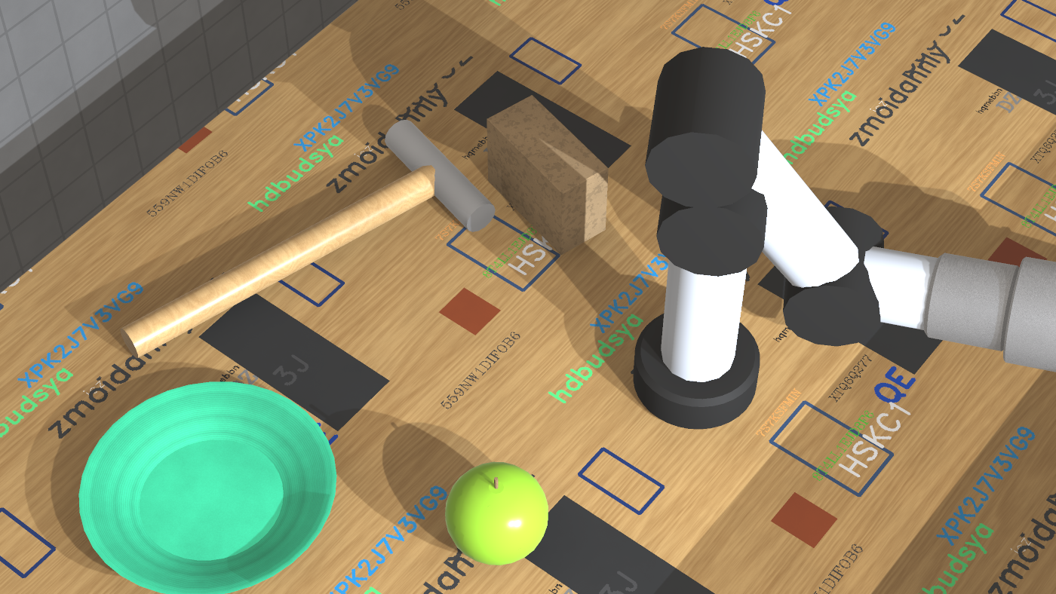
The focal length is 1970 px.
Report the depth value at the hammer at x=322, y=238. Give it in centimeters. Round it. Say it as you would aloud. one hundred forty-seven centimetres
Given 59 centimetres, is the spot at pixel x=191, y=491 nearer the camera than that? nope
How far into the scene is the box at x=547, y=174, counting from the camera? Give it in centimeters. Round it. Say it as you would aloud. one hundred forty-five centimetres
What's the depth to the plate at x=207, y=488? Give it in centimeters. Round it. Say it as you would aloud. one hundred thirty-five centimetres
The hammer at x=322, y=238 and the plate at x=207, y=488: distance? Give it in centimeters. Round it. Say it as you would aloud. twenty-two centimetres
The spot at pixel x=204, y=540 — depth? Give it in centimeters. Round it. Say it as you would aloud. one hundred thirty-three centimetres
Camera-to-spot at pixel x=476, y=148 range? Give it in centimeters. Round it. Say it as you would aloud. one hundred fifty-six centimetres
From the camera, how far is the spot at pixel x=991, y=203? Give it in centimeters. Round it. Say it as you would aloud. one hundred fifty-two centimetres
